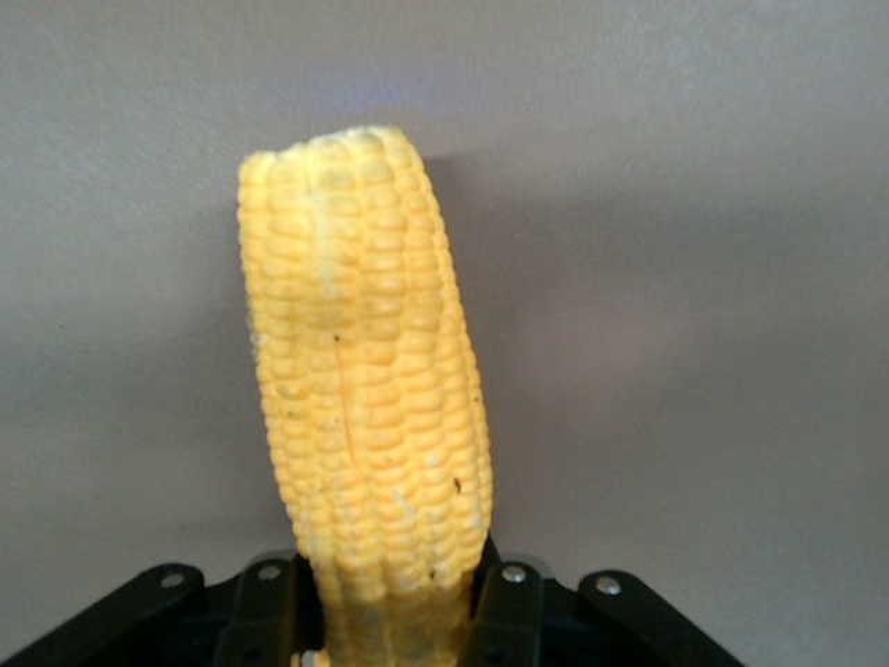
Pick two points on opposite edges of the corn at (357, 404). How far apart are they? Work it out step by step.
Physical size ≈ 4.7 cm
Edges: (266, 421), (479, 382)
Size in pixels = √((479 − 266)² + (421 − 382)²) = 217 px
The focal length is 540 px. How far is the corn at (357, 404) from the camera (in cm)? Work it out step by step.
Distance = focal length × physical size / size in pixels = 540 × 4.7 / 217 = 11.7 cm
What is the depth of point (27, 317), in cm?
14.4
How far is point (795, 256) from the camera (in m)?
0.15
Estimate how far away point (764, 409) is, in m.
0.17
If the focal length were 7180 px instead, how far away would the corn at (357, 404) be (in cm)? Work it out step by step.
Distance = focal length × physical size / size in pixels = 7180 × 4.7 / 217 = 155.5 cm
